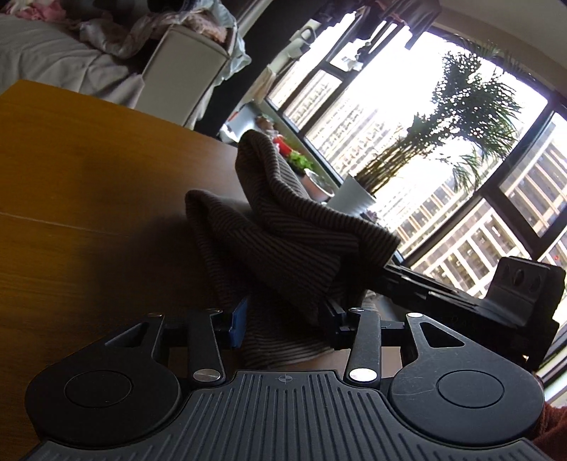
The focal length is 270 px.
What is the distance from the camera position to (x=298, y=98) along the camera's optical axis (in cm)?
340.8

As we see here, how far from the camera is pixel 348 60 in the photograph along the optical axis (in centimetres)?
266.2

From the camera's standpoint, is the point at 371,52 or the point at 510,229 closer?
the point at 510,229

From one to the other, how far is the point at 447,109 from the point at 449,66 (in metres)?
0.439

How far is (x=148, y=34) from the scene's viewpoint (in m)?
0.590

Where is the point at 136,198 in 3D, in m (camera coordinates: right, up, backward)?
(-0.144, 0.035, -0.229)

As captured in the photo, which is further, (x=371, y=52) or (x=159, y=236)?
(x=371, y=52)

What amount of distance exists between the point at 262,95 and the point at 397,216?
1471 millimetres

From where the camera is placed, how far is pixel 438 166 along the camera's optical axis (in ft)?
6.071

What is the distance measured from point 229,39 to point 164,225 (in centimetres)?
86.9

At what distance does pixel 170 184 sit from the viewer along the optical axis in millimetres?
280

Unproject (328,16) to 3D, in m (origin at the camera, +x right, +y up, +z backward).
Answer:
(0.461, 2.226, -2.003)

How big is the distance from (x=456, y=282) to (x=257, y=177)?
206.3 centimetres

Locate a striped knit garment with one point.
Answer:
[284,241]

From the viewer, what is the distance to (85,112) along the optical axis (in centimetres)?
25.0

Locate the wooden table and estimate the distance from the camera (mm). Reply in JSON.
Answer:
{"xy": [89, 184], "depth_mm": 195}

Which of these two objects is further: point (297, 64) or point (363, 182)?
point (297, 64)

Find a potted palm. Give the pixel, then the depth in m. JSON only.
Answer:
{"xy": [408, 153], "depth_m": 1.847}

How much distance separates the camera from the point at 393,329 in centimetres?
9.0

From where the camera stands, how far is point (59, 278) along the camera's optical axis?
0.418ft
